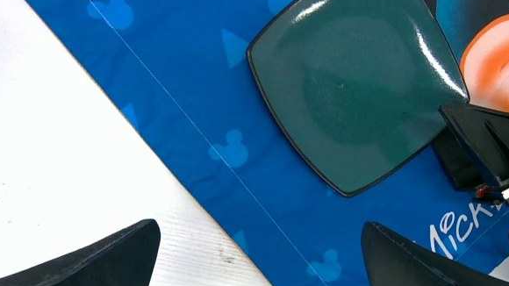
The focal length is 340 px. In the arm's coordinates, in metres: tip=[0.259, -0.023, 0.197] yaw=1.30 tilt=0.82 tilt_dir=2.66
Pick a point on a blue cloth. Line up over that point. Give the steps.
Blue cloth: at (162, 38)
Going straight down, the gripper lands at: (224, 190)
Gap right in the picture ≈ -0.054 m
Gap up in the picture ≈ 0.135 m
Picture right, in the arm's axes = (cos(yaw), sin(yaw)) = (cos(1.30), sin(1.30)) = (0.267, 0.964)
Picture up, in the arm's axes = (-sin(yaw), cos(yaw)) = (-0.964, 0.267)
Move = gap right · picture right + gap up · picture up = -0.054 · (0.267, 0.964) + 0.135 · (-0.964, 0.267) = (-0.145, -0.016) m
Goal = tip + move = (0.259, -0.023) + (-0.145, -0.016) = (0.114, -0.039) m
Distance to move = √((-0.145)² + (-0.016)²) = 0.146 m
Already lined up (within 0.02 m)? 0.146 ≥ 0.02, so no
